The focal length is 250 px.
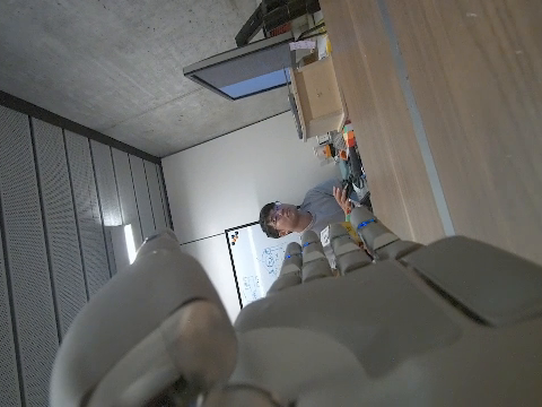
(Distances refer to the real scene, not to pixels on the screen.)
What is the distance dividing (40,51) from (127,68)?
0.379 m

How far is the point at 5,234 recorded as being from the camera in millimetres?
1076

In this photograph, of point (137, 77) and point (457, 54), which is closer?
point (457, 54)

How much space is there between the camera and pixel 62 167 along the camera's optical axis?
146.0cm

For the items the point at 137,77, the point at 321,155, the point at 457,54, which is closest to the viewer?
the point at 457,54

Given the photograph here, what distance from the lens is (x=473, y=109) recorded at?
0.191 m

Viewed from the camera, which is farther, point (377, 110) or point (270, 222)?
point (270, 222)

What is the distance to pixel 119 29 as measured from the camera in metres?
1.144

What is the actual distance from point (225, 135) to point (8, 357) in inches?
81.36

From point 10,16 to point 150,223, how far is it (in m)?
1.476

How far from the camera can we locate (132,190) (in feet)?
6.650

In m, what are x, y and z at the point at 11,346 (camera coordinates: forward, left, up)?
(0.984, 1.162, -0.588)

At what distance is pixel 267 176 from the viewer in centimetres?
232.9

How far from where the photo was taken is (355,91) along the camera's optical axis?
46.8cm

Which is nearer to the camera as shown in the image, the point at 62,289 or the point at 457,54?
the point at 457,54

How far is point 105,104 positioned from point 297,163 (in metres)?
1.526

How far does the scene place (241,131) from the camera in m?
2.437

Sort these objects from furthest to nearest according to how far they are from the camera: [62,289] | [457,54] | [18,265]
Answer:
[62,289] → [18,265] → [457,54]

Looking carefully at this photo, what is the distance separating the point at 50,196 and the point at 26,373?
0.841 meters

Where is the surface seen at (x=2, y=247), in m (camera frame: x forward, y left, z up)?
(1.054, 1.271, -0.188)

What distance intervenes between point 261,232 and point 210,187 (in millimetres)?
727

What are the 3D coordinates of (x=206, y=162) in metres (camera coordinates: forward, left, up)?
(2.462, 0.657, 0.375)

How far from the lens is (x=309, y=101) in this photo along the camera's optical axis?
65.0 cm
